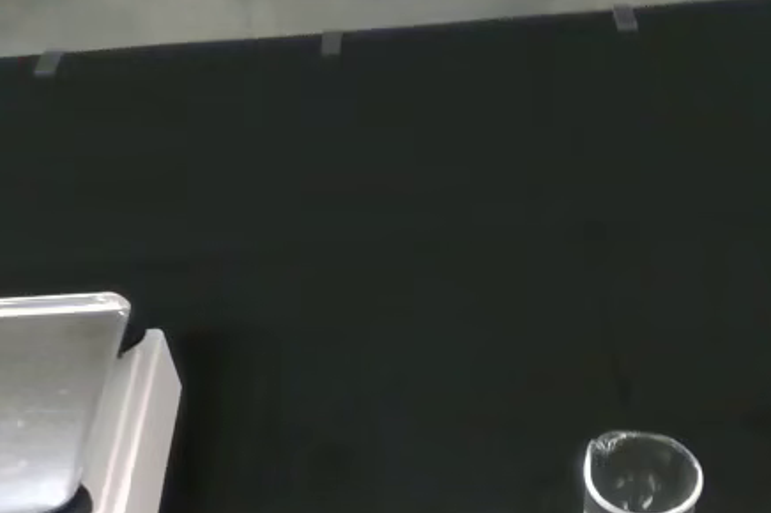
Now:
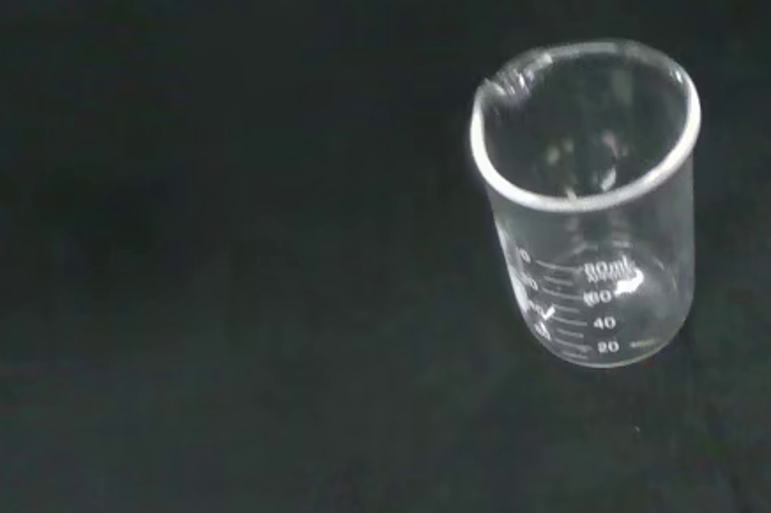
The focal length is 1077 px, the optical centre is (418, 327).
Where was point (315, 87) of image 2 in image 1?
[465, 408]
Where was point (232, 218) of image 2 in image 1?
[408, 478]
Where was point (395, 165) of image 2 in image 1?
[512, 467]
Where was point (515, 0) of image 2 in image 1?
[594, 382]
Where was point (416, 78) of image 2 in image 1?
[529, 416]
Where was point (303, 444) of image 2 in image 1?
out of view
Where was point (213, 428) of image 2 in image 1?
out of view
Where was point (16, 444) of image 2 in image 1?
out of view
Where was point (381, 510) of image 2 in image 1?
out of view
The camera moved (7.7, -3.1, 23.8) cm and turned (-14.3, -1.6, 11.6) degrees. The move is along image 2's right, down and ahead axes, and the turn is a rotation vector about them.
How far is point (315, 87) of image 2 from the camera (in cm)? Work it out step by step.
Same point in image 1: (465, 408)
Lens distortion: small
Without the rotation = (465, 408) rotated by (14.3, 1.6, -11.6) degrees = (484, 124)
Shift in x = 484 - 315 = 169 px
Pixels from centre = 484 - 418 = 66 px
Depth = (focal length · move right - pixels from centre · move ahead) / shift = (1077 · 7.7 - 66 · 23.8) / 169 = (8292.9 - 1570.8) / 169 = 6722.1 / 169 = 39.8 cm
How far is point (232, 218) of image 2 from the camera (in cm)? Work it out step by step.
Same point in image 1: (408, 478)
Lens distortion: small
Without the rotation = (408, 478) rotated by (14.3, 1.6, -11.6) degrees = (441, 205)
Shift in x = 441 - 232 = 209 px
Pixels from centre = 441 - 418 = 23 px
Depth = (focal length · move right - pixels from centre · move ahead) / shift = (1077 · 7.7 - 23 · 23.8) / 209 = (8292.9 - 547.4) / 209 = 7745.5 / 209 = 37.1 cm
